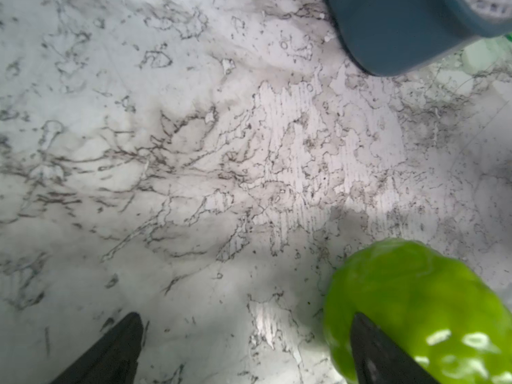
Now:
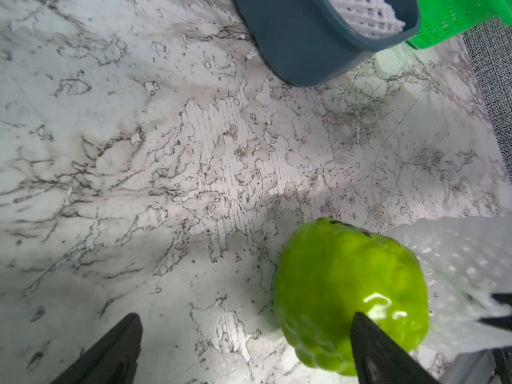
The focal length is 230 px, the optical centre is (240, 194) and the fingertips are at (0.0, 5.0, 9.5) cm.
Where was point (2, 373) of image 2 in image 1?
[80, 331]
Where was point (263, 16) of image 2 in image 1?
out of view
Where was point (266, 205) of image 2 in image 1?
[331, 203]
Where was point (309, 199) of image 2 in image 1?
[375, 202]
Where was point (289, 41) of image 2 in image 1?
[379, 22]
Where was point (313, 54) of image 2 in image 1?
[407, 38]
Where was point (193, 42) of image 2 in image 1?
[272, 19]
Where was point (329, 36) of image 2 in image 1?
[434, 17]
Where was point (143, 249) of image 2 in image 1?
[209, 232]
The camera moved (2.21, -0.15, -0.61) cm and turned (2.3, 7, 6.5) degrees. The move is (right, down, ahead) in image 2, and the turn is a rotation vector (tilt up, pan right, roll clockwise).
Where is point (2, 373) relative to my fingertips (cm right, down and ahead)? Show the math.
Match in image 1: (80, 331)
Lens distortion: small
With the camera's turn undone = (80, 331) rotated by (-2.3, -7, -6.5) degrees = (49, 380)
Parallax in x = 49 - 2 = 47 px
Pixels from centre = 49 - 240 = -191 px
Depth = (focal length × move right - pixels from centre × move ahead) / parallax = (230 × 2.21 - (-191) × (-0.61)) / 47 = (508.3 - 116.51) / 47 = 391.79 / 47 = 8.3 cm
Right of the camera ≈ -8.7 cm
Down from the camera ≈ 6.1 cm
Offset = (right, down, depth) - fingertips = (-8.7, 6.1, 8.3) - (0.0, 5.0, 9.5) = (-8.7, 1.1, -1.2) cm
If I closed now, would that point be between the fingertips? no
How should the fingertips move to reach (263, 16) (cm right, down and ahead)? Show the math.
Match in image 1: out of view, so can't triangulate
Depth ≈ 16.4 cm
Right of the camera ≈ 1.6 cm
Down from the camera ≈ -11.9 cm
Offset = (right, down, depth) - fingertips = (1.6, -11.9, 16.4) - (0.0, 5.0, 9.5) = (1.6, -16.9, 6.9) cm
If I closed now, would that point be between the fingertips? no
